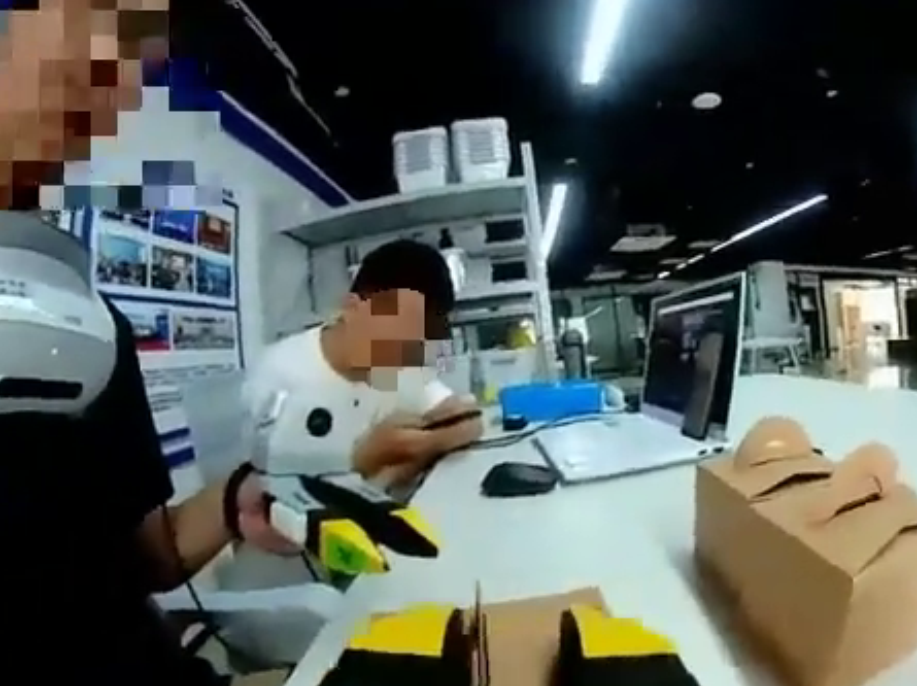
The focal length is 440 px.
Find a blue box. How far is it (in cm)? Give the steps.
Position in the image: (536, 402)
Edges: (499, 404), (602, 398)
Size in the image = sqrt((602 - 499)^2 + (404 - 398)^2) = 103 px
True size: about 26.6 cm
Distance from the camera = focal length * true size / size in the image = 440 * 26.6 / 103 = 113.6 cm
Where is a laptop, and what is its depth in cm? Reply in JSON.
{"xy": [693, 361], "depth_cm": 67.3}
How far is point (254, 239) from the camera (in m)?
1.976
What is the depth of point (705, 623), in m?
0.232
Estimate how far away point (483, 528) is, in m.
0.447
